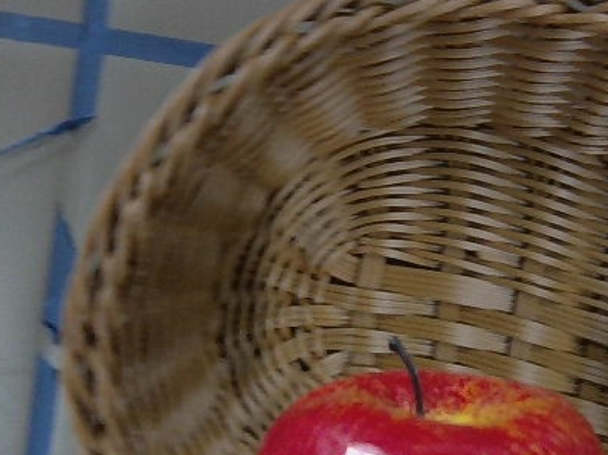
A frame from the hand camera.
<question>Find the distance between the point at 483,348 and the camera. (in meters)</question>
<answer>roughly 0.273 meters</answer>
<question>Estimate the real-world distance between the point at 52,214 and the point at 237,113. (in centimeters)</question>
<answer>roughly 9.9 centimeters</answer>
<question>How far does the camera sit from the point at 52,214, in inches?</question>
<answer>roughly 11.3 inches</answer>
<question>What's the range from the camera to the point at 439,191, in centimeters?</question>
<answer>roughly 27.7 centimeters</answer>
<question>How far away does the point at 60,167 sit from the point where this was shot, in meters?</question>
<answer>roughly 0.287 meters</answer>
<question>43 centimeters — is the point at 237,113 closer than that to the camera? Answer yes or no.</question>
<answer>yes</answer>
